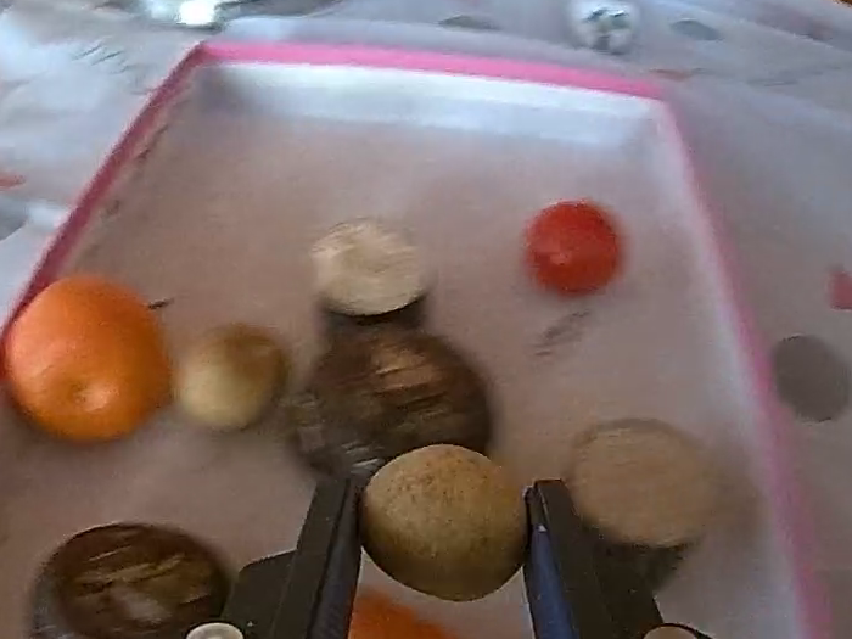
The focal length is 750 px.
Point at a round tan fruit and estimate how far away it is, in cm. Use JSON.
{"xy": [446, 521], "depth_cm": 10.6}
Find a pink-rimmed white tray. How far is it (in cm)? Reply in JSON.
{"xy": [728, 312], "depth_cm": 19.4}
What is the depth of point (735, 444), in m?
0.177
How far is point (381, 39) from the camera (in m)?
0.315
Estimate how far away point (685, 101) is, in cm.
30.1
